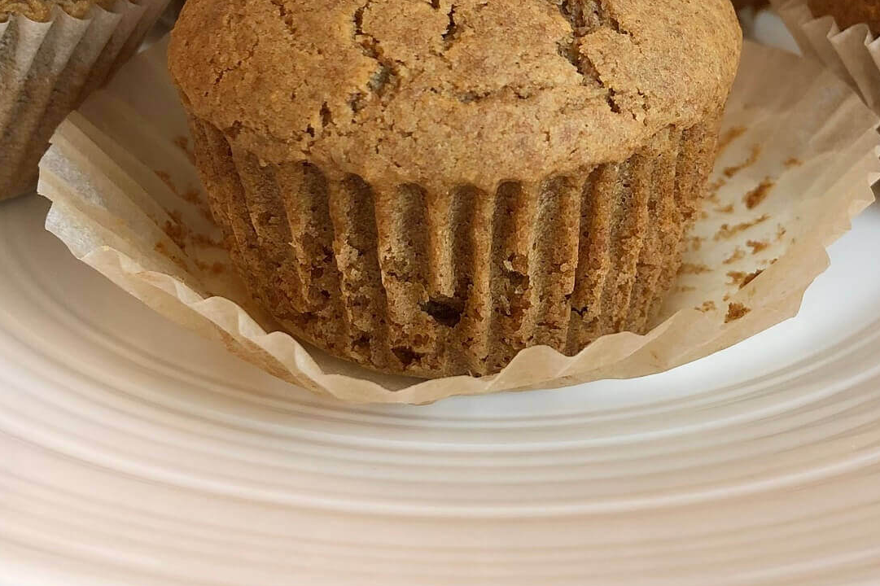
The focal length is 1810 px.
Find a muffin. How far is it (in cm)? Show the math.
Position in the image: (454, 116)
Endpoints: (197, 136), (728, 93)
Size in the image = sqrt((728 - 197)^2 + (136 - 93)^2) = 533 px
Actual size: about 6.5 cm
Depth = focal length * actual size / size in the image = 1810 * 6.5 / 533 = 22.1 cm
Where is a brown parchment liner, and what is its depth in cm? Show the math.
Position in the image: (710, 296)
Endpoints: (52, 231), (873, 198)
Size in the image = sqrt((873 - 52)^2 + (231 - 198)^2) = 822 px
Actual size: about 11.2 cm
Depth = focal length * actual size / size in the image = 1810 * 11.2 / 822 = 24.7 cm
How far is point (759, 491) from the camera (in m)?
0.203
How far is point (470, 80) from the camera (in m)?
0.208
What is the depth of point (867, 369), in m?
0.227
